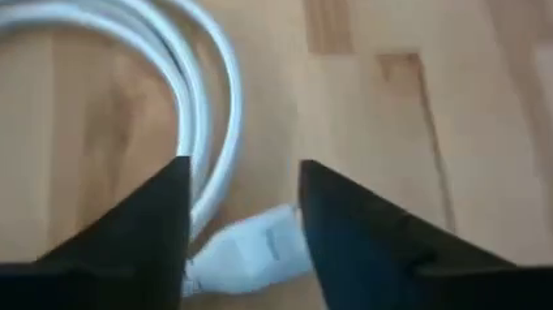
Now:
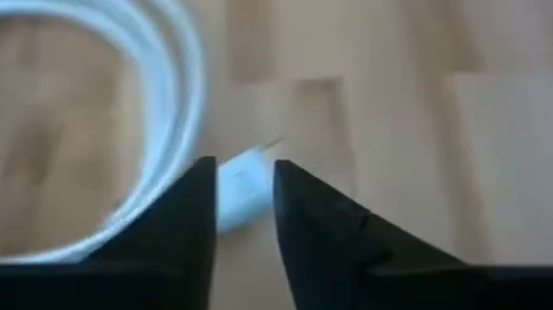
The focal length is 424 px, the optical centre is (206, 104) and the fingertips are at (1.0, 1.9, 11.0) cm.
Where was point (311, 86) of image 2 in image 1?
[389, 59]
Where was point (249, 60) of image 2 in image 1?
[327, 35]
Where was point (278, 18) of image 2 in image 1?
out of view
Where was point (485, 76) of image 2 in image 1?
out of view
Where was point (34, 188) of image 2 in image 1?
[116, 156]
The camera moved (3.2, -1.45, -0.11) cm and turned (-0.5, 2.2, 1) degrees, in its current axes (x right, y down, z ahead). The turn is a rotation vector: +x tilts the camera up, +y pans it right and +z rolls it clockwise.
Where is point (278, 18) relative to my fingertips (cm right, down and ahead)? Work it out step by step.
In image 1: out of view, so can't triangulate
Depth by eye ≈ 17.4 cm
Right of the camera = (x − centre x) × depth ÷ focal length = (278 − 206) × 17.4 ÷ 424 = 3.0 cm
Down from the camera = (y − centre y) × depth ÷ focal length = (18 − 104) × 17.4 ÷ 424 = -3.5 cm
From the fingertips = (right, down, depth) − fingertips = (3.0, -3.5, 17.4) − (1.0, 1.9, 11.0) = (2.0, -5.4, 6.4) cm
Between the fingers? no
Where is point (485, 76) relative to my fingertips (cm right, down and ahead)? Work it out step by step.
In image 1: out of view, so can't triangulate
Depth by eye ≈ 16.2 cm
Right of the camera = (x − centre x) × depth ÷ focal length = (485 − 206) × 16.2 ÷ 424 = 10.7 cm
Down from the camera = (y − centre y) × depth ÷ focal length = (76 − 104) × 16.2 ÷ 424 = -1.1 cm
From the fingertips = (right, down, depth) − fingertips = (10.7, -1.1, 16.2) − (1.0, 1.9, 11.0) = (9.7, -3.0, 5.2) cm
Between the fingers? no
